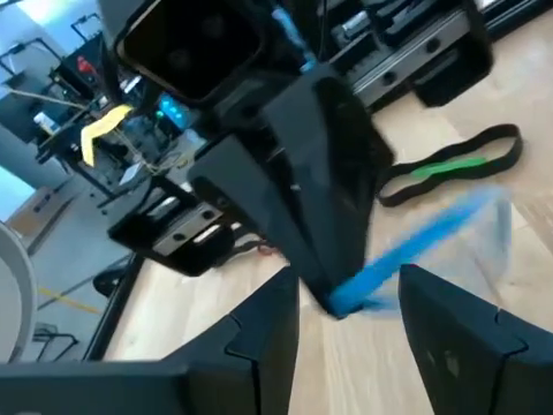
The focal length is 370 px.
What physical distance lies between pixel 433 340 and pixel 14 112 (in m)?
4.85

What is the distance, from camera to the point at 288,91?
0.450 ft

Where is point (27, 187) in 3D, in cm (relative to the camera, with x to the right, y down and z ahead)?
(-308.0, -24.9, 491.1)

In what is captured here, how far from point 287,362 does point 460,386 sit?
36mm

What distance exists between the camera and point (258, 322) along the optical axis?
71 millimetres

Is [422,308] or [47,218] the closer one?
[422,308]

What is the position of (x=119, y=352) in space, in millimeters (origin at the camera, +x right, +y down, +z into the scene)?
(-207, 192, 511)

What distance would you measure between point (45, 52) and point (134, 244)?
507.4 centimetres

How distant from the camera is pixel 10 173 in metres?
4.86

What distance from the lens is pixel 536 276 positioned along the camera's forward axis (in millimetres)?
235

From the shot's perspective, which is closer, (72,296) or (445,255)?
(445,255)

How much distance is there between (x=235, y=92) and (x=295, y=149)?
0.148 feet

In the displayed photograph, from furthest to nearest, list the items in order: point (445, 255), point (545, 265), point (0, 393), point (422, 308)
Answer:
1. point (445, 255)
2. point (545, 265)
3. point (422, 308)
4. point (0, 393)

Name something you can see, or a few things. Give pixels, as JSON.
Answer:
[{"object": "blue rubber band", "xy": [430, 239]}]

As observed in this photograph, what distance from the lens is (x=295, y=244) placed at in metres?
0.12

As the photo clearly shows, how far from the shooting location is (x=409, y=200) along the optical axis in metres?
0.36

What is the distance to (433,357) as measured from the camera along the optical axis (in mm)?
79

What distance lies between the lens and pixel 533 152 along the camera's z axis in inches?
11.94
